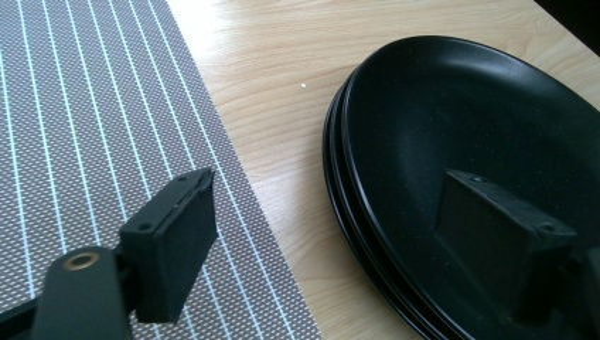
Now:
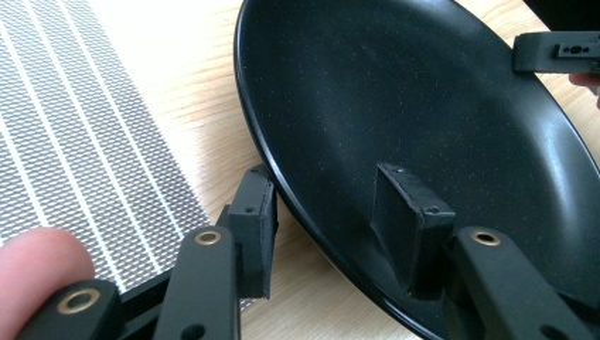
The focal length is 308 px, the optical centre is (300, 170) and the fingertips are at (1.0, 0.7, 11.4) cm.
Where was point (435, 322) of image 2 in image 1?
out of view
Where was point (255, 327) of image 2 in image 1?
out of view
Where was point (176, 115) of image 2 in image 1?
[259, 171]
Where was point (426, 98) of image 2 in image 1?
[497, 154]
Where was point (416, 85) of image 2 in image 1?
[487, 143]
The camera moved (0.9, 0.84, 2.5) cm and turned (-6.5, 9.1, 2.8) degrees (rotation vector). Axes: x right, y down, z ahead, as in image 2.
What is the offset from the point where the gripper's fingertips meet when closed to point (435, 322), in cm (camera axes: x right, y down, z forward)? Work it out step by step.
Same point in image 1: out of view, so can't triangulate
Depth by eye ≈ 8.8 cm
Right of the camera = (x − centre x) × depth / focal length = (435 − 300) × 8.8 / 308 = 3.9 cm
Down from the camera = (y − centre y) × depth / focal length = (322 − 170) × 8.8 / 308 = 4.3 cm
Offset = (right, down, depth) − fingertips = (3.9, 4.3, 8.8) − (1.0, 0.7, 11.4) = (2.9, 3.6, -2.6) cm
Would closing now pinch that exact spot? no
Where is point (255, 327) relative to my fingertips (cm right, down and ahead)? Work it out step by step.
Same point in image 1: out of view, so can't triangulate
Depth by eye ≈ 12.1 cm
Right of the camera = (x − centre x) × depth / focal length = (255 − 300) × 12.1 / 308 = -1.8 cm
Down from the camera = (y − centre y) × depth / focal length = (327 − 170) × 12.1 / 308 = 6.2 cm
Offset = (right, down, depth) − fingertips = (-1.8, 6.2, 12.1) − (1.0, 0.7, 11.4) = (-2.8, 5.5, 0.7) cm
Would closing now pinch that exact spot? no
